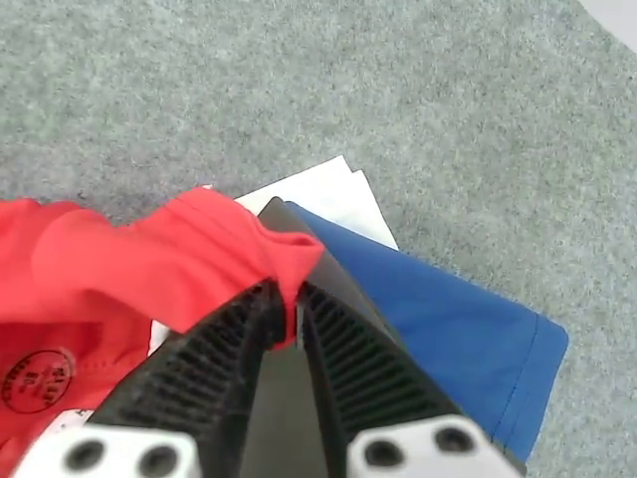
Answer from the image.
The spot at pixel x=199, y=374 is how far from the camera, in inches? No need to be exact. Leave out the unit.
4
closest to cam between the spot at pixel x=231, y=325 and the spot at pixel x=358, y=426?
spot at pixel x=358, y=426
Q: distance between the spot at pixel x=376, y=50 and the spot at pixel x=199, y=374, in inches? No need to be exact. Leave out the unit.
8
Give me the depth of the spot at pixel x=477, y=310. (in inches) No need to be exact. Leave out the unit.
9
